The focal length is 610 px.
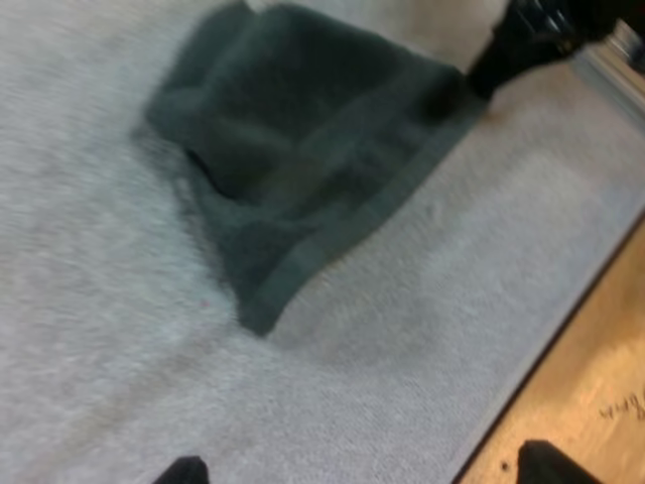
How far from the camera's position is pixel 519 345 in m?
0.383

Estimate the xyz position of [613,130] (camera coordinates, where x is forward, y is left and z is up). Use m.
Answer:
(0.487, -0.216, 0.097)

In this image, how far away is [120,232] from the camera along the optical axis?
328mm

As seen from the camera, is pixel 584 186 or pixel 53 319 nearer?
pixel 53 319

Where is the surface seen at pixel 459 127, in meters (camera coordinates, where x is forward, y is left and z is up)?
(0.436, -0.086, 0.089)

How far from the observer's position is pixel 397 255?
1.230 ft

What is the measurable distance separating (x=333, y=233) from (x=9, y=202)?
0.174 meters

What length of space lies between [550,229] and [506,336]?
9.1cm

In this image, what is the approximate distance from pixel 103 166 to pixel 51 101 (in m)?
0.047

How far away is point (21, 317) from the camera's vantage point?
294 mm

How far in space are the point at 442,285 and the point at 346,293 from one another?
0.211 feet

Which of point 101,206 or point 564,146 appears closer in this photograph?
point 101,206

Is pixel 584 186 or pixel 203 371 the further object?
pixel 584 186

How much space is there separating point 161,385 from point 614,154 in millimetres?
373

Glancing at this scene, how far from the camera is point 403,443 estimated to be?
0.339 metres

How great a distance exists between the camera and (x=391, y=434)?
33.8cm

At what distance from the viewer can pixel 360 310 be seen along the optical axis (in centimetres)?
35.3

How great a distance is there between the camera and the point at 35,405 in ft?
0.925

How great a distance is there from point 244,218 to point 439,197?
131 millimetres

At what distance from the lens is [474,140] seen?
1.419 ft

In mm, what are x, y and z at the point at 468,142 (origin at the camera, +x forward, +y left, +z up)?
(431, -91, 77)
